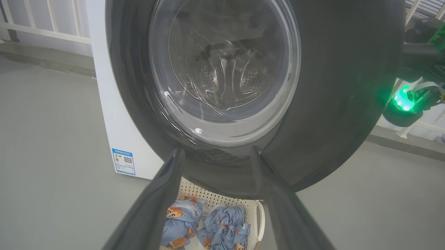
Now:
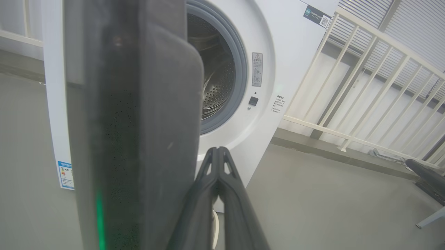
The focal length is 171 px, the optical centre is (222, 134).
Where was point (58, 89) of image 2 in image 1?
[107, 82]
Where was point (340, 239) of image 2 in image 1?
[399, 238]
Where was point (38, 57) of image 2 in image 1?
[89, 54]
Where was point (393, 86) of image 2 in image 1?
out of view
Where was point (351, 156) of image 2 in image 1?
[413, 144]
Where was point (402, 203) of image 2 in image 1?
out of view
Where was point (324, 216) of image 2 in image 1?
[379, 211]
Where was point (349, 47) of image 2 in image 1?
[416, 11]
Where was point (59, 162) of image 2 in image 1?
[113, 149]
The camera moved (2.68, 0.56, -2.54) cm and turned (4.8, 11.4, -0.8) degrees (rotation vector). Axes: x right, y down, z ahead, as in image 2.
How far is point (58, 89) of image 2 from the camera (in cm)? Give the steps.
In image 1: (107, 82)
Lens distortion: too large to triangulate
Depth by eye ≈ 38.6 cm
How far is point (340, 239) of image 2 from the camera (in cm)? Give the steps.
In image 1: (399, 238)
Lens distortion: too large to triangulate
Depth by eye ≈ 74.8 cm
